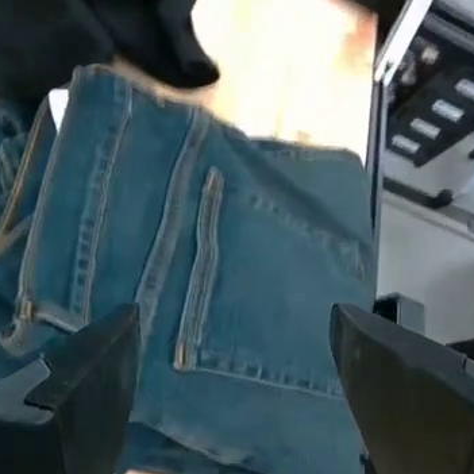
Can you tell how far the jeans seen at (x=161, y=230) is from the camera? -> 0.302 m
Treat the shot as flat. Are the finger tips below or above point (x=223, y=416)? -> above
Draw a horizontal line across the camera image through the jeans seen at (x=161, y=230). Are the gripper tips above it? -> no
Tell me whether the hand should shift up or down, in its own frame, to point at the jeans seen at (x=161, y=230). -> down
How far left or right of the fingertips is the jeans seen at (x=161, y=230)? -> 0.031 m to the left
